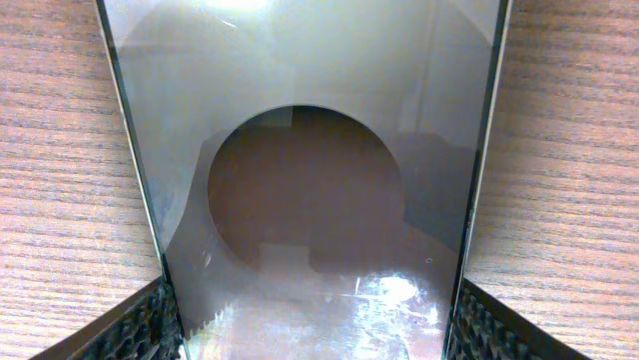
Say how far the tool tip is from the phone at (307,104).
5.7 cm.
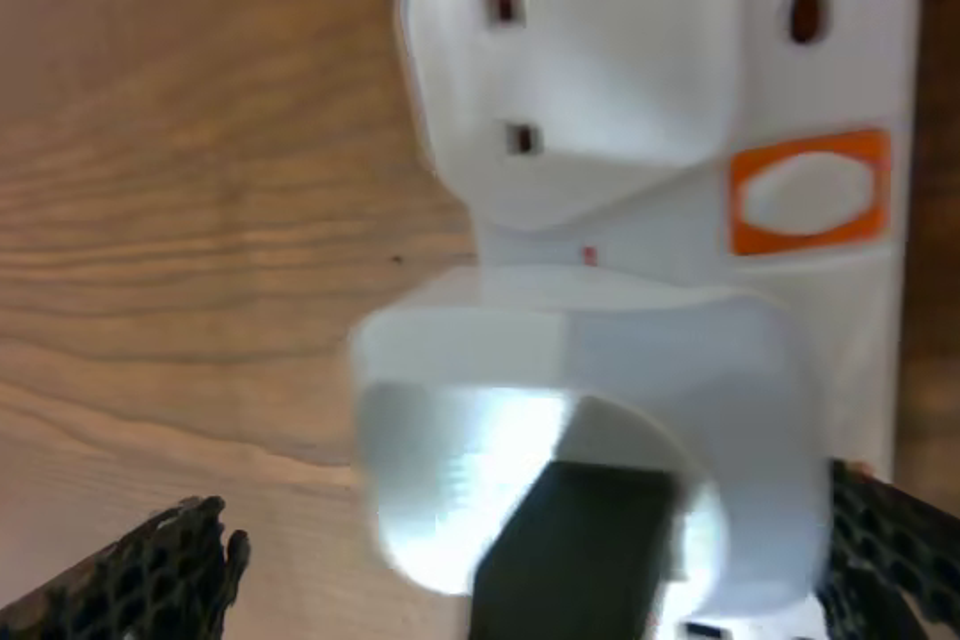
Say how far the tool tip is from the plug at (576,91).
7.0 cm.
